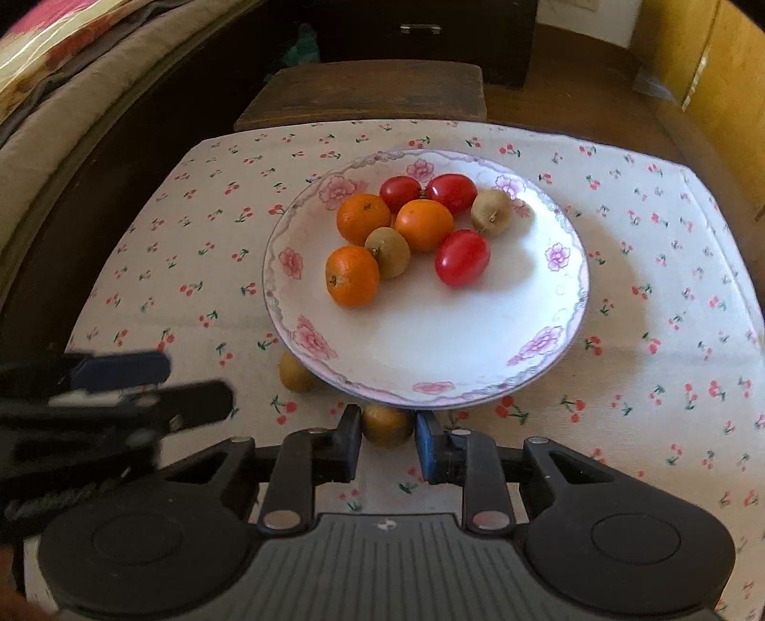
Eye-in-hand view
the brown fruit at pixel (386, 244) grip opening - 2.0 cm
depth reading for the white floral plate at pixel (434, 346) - 19.2 cm
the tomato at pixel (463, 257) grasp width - 2.8 cm
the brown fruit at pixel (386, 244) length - 2.9 cm
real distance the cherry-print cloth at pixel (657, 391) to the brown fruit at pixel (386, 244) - 19.0 cm
